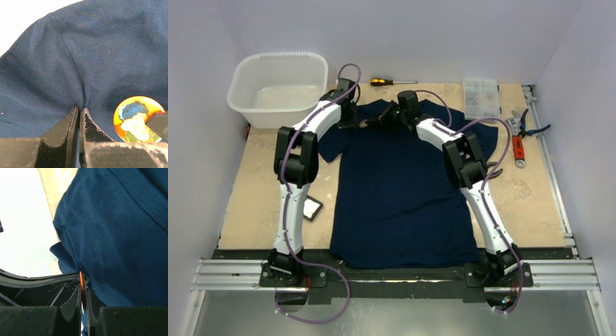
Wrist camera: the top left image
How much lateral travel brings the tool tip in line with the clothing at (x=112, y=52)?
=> 2.8 cm to the right
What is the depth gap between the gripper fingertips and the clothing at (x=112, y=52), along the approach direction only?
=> 2.3 cm
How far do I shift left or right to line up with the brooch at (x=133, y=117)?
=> 4.5 cm to the right
